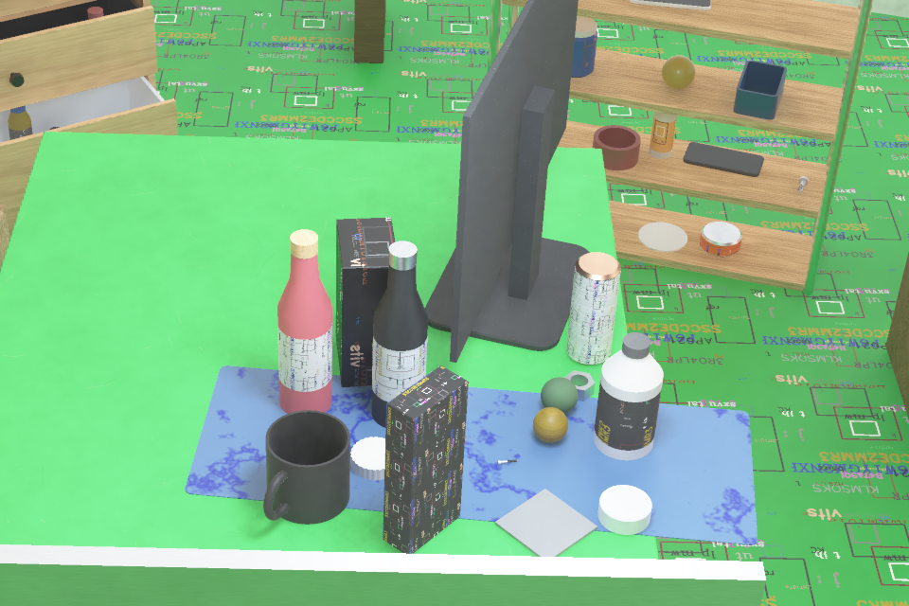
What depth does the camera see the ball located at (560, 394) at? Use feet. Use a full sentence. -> The estimated depth of the ball located at (560, 394) from the camera is 6.7 ft.
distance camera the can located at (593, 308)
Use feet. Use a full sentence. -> The scene depth at the can located at (593, 308) is 6.8 ft.
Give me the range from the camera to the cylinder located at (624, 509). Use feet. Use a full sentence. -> Seen from the camera, the cylinder located at (624, 509) lies at a depth of 6.3 ft.
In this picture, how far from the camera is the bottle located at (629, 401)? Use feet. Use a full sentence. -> The depth of the bottle located at (629, 401) is 6.4 ft.
